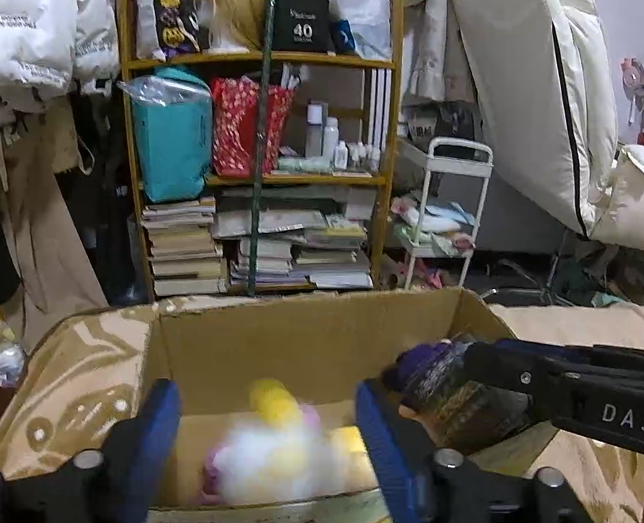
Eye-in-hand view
Prompt: Distance of the surface at (516, 467) relative to the surface at (289, 255)?
A: 36.1 in
B: 22.9 in
C: 56.9 in
Response: A

Prompt: Distance of the surface at (383, 468) relative to the surface at (467, 444)?
A: 3.6 in
B: 5.3 in
C: 7.9 in
Response: B

Prompt: Distance of the surface at (29, 216) relative to the surface at (456, 321)?
A: 35.9 in
B: 17.5 in
Response: A

Prompt: The surface at (29, 216): less than 40 in from camera?
A: No
B: Yes
Response: B

Prompt: At what distance from the camera does the surface at (440, 261) appear?
A: 115.7 in
B: 236.7 in
C: 56.5 in
D: 484.4 in
Response: C

Prompt: farther from camera: the surface at (456, 321) than the surface at (383, 468)?
A: Yes
B: No
Response: A

Prompt: Estimate depth: the surface at (289, 255).
A: 85.1 in
B: 41.8 in
Response: B

Prompt: Work out how far the surface at (467, 444) is from the camera's viewpoint.
A: 4.4 in
B: 7.4 in
C: 12.5 in
D: 21.0 in
Response: B

